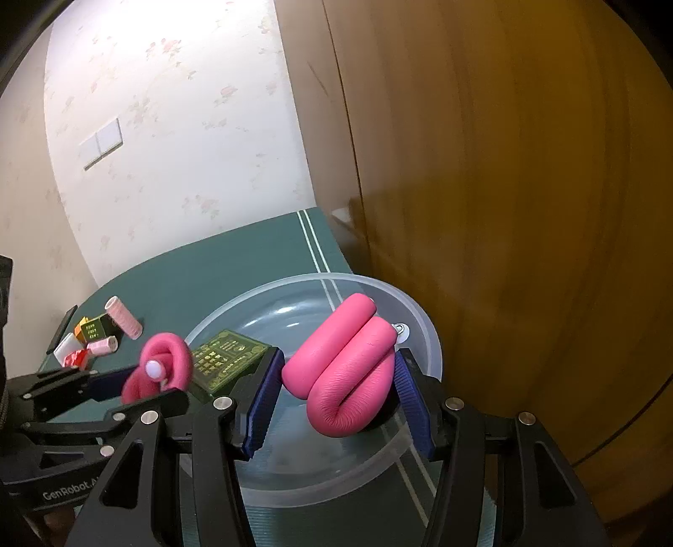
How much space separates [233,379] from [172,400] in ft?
0.175

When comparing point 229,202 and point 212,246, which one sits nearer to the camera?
point 212,246

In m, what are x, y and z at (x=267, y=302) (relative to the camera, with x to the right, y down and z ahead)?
(-0.077, 0.019, 0.280)

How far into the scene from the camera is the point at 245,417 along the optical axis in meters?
0.070

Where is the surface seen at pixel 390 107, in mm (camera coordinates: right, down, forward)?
(42, -141, 167)

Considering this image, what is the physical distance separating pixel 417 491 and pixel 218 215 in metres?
0.744

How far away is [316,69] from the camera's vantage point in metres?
0.293

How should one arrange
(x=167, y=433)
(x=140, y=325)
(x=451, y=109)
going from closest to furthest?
(x=167, y=433), (x=451, y=109), (x=140, y=325)

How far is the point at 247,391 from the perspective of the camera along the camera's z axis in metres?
0.084

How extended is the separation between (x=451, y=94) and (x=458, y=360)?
194mm

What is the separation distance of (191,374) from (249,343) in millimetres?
68

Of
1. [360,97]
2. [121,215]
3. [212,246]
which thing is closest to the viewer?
[360,97]

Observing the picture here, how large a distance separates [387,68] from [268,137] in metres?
0.551

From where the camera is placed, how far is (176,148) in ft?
1.740

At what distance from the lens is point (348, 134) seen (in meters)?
0.278

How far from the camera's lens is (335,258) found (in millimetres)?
360

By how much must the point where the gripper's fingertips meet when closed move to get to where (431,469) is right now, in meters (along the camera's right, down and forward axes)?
(0.060, 0.083, 0.000)

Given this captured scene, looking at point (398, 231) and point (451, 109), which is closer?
point (451, 109)

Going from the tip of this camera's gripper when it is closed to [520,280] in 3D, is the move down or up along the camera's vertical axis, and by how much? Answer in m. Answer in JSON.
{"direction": "up", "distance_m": 0.039}

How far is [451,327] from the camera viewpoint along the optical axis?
0.642 ft

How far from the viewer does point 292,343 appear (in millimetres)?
248

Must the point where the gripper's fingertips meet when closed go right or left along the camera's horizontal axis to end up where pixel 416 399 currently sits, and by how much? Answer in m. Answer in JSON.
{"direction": "right", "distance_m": 0.027}

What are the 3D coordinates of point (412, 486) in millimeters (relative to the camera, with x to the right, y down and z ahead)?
(47, 127, 123)

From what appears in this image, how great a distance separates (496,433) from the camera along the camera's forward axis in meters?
0.062

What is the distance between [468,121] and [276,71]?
2.161 feet

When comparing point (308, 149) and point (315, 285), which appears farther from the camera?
point (308, 149)

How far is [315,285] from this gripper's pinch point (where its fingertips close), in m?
0.162
